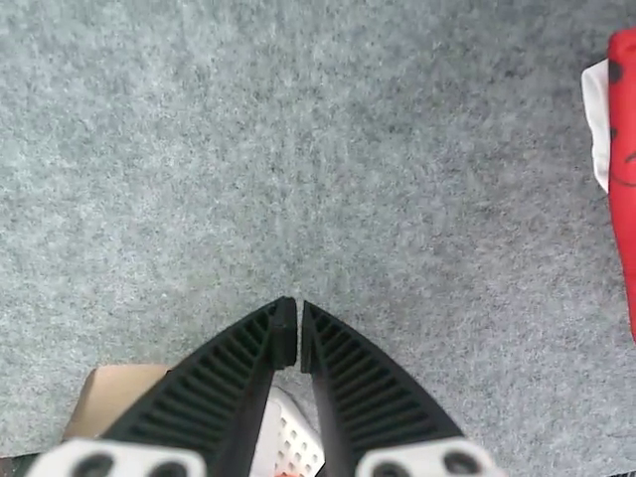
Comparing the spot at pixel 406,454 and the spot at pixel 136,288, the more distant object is the spot at pixel 136,288.
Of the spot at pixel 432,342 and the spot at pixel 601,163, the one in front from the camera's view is the spot at pixel 601,163.
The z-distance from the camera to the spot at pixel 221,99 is eight inches.
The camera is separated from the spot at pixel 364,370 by four inches.
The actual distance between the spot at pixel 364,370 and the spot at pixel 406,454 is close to one inch.
